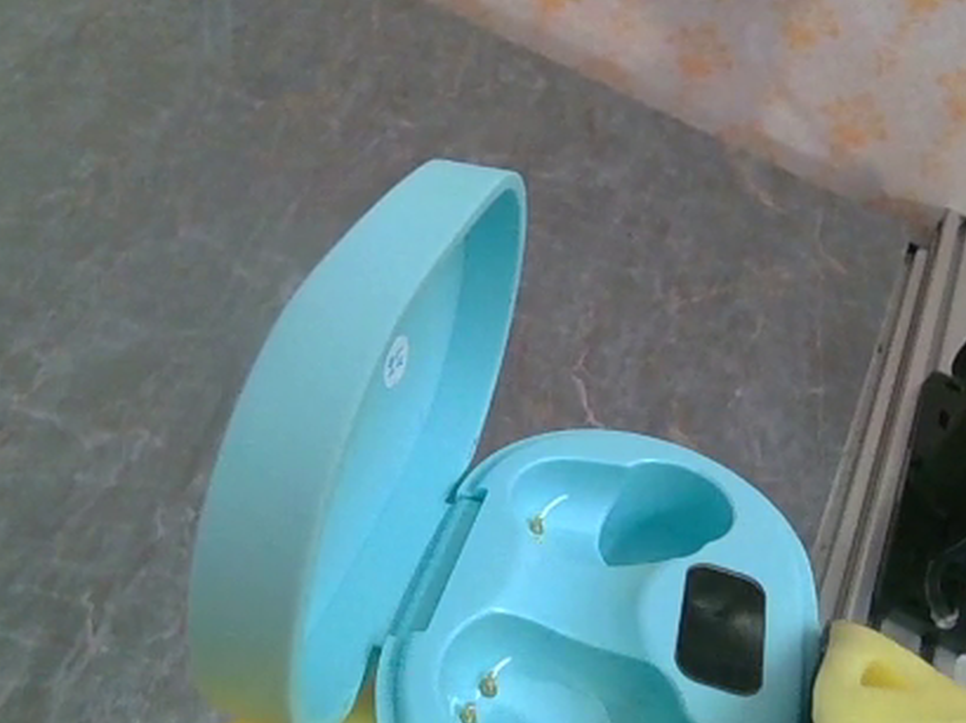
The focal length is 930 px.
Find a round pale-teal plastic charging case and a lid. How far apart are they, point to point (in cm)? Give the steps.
Round pale-teal plastic charging case: at (580, 620), depth: about 8.7 cm
Lid: at (331, 392), depth: about 6.1 cm
Offset across the image: about 2.8 cm
Depth offset = 8.7 - 6.1 = 2.6 cm
Total distance = sqrt(offset across the image^2 + depth offset^2) = sqrt(2.8^2 + 2.6^2) = 3.8 cm
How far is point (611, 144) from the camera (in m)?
0.718
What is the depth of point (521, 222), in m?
0.099
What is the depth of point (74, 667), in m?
0.372
